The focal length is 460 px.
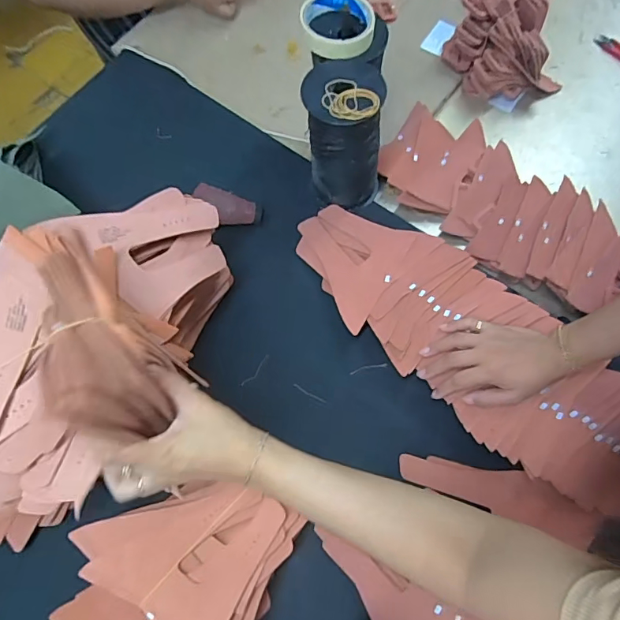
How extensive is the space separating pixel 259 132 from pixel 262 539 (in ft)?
1.90

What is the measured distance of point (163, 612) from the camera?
0.44m

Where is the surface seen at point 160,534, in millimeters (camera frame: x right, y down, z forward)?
(-157, 240, 481)

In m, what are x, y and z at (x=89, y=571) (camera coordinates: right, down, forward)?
(-0.225, 0.271, 0.470)

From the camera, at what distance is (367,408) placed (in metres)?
0.57

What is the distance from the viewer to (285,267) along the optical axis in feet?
2.14

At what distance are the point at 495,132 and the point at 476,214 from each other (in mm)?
191

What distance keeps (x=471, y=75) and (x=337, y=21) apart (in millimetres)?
293

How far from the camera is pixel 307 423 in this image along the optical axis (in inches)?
22.32

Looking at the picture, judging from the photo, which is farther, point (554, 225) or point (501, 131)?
point (501, 131)

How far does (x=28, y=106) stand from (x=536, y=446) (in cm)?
204.5

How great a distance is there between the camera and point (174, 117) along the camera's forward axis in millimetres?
746

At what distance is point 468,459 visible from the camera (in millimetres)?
532

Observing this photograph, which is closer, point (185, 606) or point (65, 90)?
point (185, 606)

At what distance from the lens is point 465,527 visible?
1.082 ft

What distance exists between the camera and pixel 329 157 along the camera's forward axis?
1.952ft

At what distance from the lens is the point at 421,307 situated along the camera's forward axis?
1.846 feet

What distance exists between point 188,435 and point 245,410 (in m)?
0.22

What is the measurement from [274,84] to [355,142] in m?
0.32

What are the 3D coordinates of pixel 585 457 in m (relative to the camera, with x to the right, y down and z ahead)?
(0.319, 0.171, 0.488)

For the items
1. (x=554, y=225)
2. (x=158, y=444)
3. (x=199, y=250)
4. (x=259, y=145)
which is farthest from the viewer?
(x=259, y=145)

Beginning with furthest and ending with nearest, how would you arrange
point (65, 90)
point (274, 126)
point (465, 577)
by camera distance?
point (65, 90) > point (274, 126) > point (465, 577)

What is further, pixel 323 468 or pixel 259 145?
pixel 259 145
